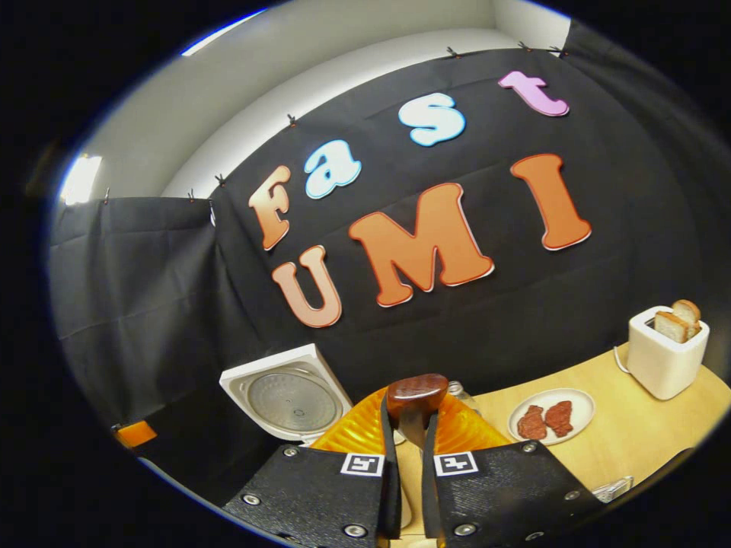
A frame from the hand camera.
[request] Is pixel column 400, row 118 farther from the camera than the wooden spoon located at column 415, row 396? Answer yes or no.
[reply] yes
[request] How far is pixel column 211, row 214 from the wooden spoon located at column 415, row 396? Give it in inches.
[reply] That's roughly 55.0 in.
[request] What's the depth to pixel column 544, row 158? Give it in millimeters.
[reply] The depth is 483 mm.
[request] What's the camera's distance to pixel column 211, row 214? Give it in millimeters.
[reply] Around 1100 mm.
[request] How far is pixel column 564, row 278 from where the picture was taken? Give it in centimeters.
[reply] About 50.5 cm from the camera.
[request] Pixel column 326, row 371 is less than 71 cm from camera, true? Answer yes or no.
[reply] yes
